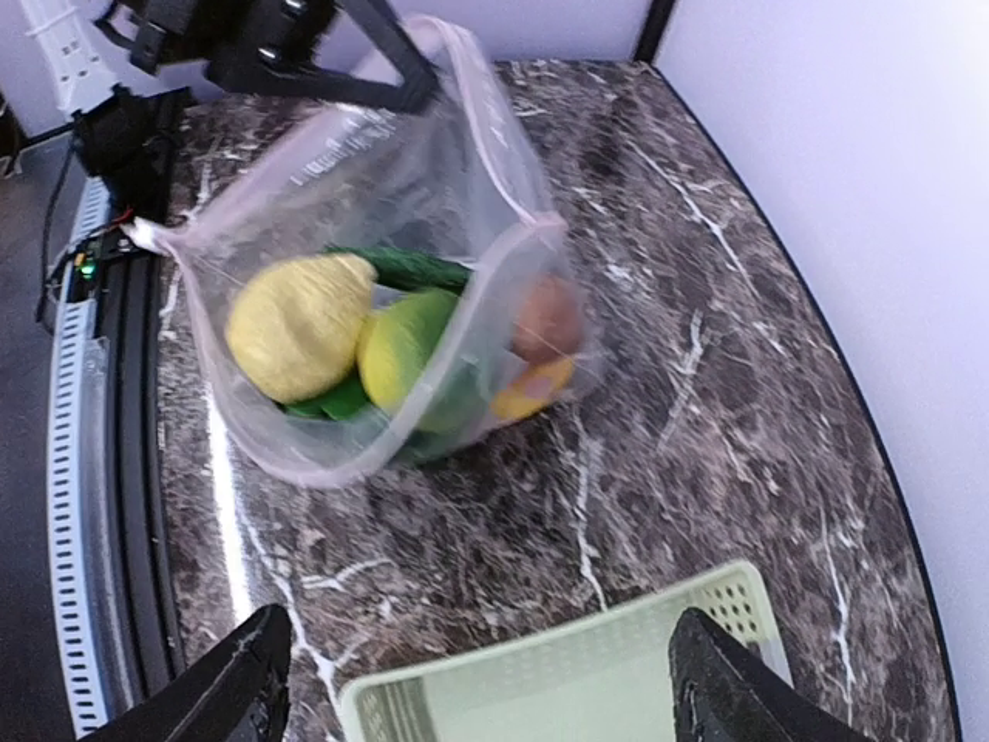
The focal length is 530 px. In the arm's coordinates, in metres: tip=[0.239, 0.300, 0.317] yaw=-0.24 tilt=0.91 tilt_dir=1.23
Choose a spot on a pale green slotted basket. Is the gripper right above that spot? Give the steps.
Pale green slotted basket: pixel (589, 679)
Going straight down, the gripper lands at: (433, 619)
Offset right in the picture ≈ 0.119 m
Offset up in the picture ≈ -0.050 m
Picture right, in the arm's axes = (cos(yaw), sin(yaw)) = (cos(-0.24), sin(-0.24)) = (0.971, -0.238)
Picture up, in the arm's axes = (-sin(yaw), cos(yaw)) = (0.238, 0.971)
Move = offset right · picture right + offset up · picture up = 0.119 · (0.971, -0.238) + (-0.050) · (0.238, 0.971) = (0.104, -0.077) m
Target = tip + move = (0.239, 0.300) + (0.104, -0.077) = (0.343, 0.223) m
Length of the move = √(0.104² + (-0.077)²) = 0.129 m
Lined up (within 0.02 m)? 0.129 ≥ 0.02, so no
